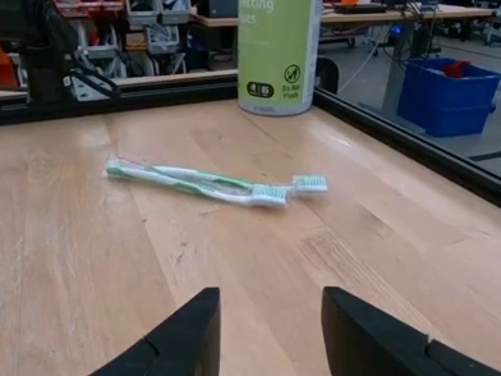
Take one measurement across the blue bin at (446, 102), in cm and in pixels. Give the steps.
Physical span ~ 55.6 cm
Opposite edges: (403, 85), (490, 112)
Span in the image = sqrt((490 - 403)**2 + (112 - 85)**2) = 91 px
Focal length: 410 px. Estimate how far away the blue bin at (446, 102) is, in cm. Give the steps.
Distance = focal length * physical span / span in the image = 410 * 55.6 / 91 = 250.5 cm
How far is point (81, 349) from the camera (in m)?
0.23
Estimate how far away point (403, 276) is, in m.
0.29
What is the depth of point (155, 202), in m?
0.37
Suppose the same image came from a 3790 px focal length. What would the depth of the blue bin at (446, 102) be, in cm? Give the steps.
Distance = focal length * physical span / span in the image = 3790 * 55.6 / 91 = 2315.6 cm
